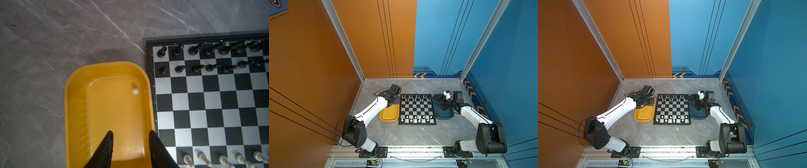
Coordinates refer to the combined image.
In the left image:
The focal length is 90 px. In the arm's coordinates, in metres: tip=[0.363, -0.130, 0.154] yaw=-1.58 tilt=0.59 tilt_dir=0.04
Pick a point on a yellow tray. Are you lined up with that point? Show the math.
Yellow tray: at (66, 101)
Spot straight below the gripper: (132, 112)
Gap right in the image: about -0.122 m
Gap up in the image: about 0.029 m
Image right, in the arm's axes = (cos(yaw), sin(yaw)) = (cos(-1.58), sin(-1.58)) = (-0.009, -1.000)
Image up, in the arm's axes = (-sin(yaw), cos(yaw)) = (1.000, -0.009)
Move = gap right * image right + gap up * image up = -0.122 * (-0.009, -1.000) + 0.029 * (1.000, -0.009) = (0.030, 0.122) m
Target = tip + move = (0.363, -0.130) + (0.030, 0.122) = (0.393, -0.008) m
Distance to move = sqrt(0.030^2 + 0.122^2) = 0.126 m
Lined up (within 0.02 m)? 0.126 >= 0.02, so no
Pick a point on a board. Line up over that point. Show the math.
Board: at (212, 101)
Spot straight below the gripper: (132, 112)
Gap right in the image: about 0.179 m
Gap up in the image: about 0.024 m
Image right, in the arm's axes = (cos(yaw), sin(yaw)) = (cos(-1.58), sin(-1.58)) = (-0.009, -1.000)
Image up, in the arm's axes = (-sin(yaw), cos(yaw)) = (1.000, -0.009)
Move = gap right * image right + gap up * image up = 0.179 * (-0.009, -1.000) + 0.024 * (1.000, -0.009) = (0.022, -0.179) m
Target = tip + move = (0.363, -0.130) + (0.022, -0.179) = (0.385, -0.309) m
Distance to move = sqrt(0.022^2 + (-0.179)^2) = 0.180 m
Lined up before the move (within 0.02 m)? 0.180 >= 0.02, so no
